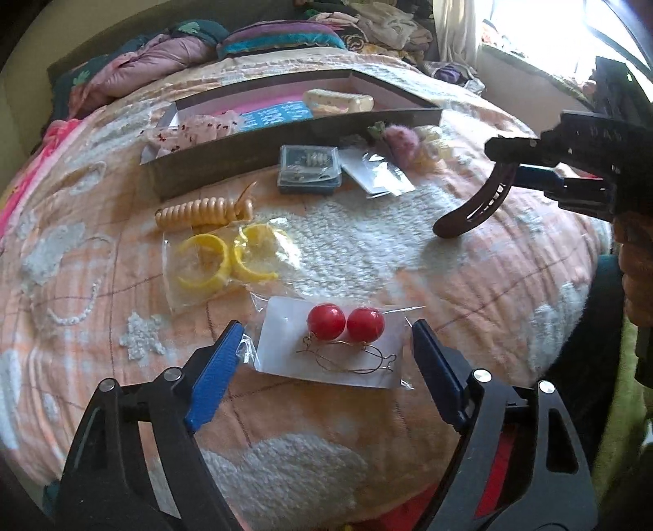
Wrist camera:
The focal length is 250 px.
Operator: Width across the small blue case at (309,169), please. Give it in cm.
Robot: Best guess: 4.4 cm.
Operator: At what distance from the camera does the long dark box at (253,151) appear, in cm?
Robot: Maybe 18.3 cm.
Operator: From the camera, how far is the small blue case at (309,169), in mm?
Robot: Somewhere near 170 mm.
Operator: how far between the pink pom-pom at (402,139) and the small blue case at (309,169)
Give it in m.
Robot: It comes to 0.089 m.
